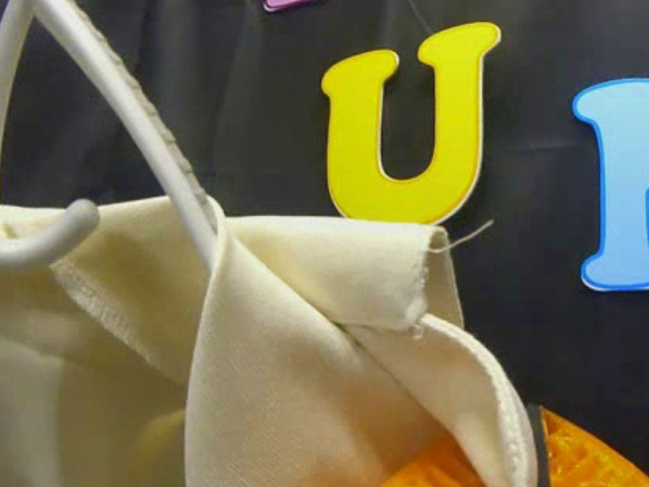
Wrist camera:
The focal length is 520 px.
Which object lies further away from the lens, the spot at pixel <293, 158> or the spot at pixel <555, 451>? -> spot at pixel <293, 158>
how far is the spot at pixel <293, 158> from the spot at pixel <295, 136> in real life
(Unit: cm) -> 4.1
What distance separates the spot at pixel <589, 309> from the camera? (Unit: cm) -> 53.4
How far away from the viewer does the spot at pixel <295, 136> sit? (Unit: cm) -> 80.3
Compare the depth of the spot at pixel <520, 472> and the spot at pixel <339, 361>. Which is farther? -> spot at pixel <339, 361>
Please compute the straight-line distance between the spot at pixel <555, 451> and the spot at pixel <520, 472>. (Unit: cm) -> 2.0
In the actual world, the spot at pixel <589, 309> is how far from the spot at pixel <547, 106>? (Unit: cm) -> 29.8
Say the depth of the spot at pixel <547, 106>. (Unit: cm) -> 56.6
